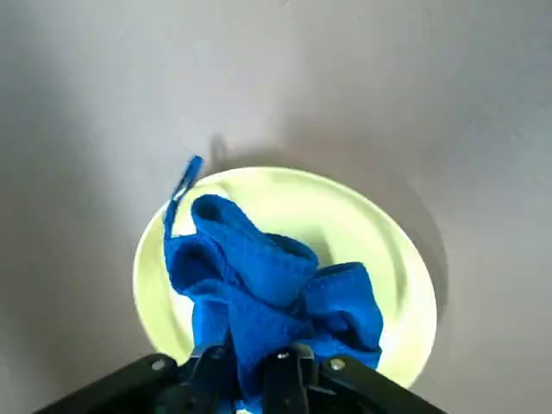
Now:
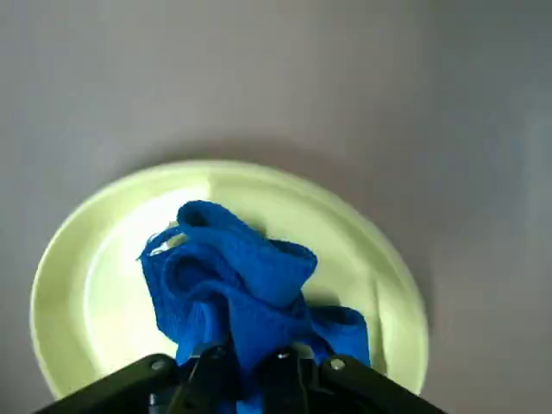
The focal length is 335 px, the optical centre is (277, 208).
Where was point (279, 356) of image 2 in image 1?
on the gripper
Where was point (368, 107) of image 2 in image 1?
[385, 131]
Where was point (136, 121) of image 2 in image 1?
[208, 139]
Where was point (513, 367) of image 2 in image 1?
[505, 341]
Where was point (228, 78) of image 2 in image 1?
[277, 109]
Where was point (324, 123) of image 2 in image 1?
[350, 143]
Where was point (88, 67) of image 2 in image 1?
[175, 101]
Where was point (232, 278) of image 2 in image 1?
moved
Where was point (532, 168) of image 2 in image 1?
[520, 180]
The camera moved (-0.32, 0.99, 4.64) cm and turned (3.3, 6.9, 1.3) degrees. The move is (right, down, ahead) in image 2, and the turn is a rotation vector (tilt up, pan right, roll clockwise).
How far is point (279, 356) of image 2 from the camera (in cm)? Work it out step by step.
In image 1: it moves with the camera, so can't triangulate
Depth ≈ 10.7 cm
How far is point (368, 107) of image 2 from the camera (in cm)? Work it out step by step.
In image 1: (385, 131)
Lens distortion: small
Without the rotation = (385, 131) rotated by (-3.3, -6.9, -1.3) degrees = (339, 151)
Shift in y = 151 − 107 = 44 px
Pixels from centre = 151 − 208 = -57 px
Depth = (focal length × move down − pixels from centre × move ahead) ÷ shift = (335 × 0.99 − (-57) × 4.64) ÷ 44 = (331.65 − (-264.48)) ÷ 44 = 596.13 ÷ 44 = 13.5 cm
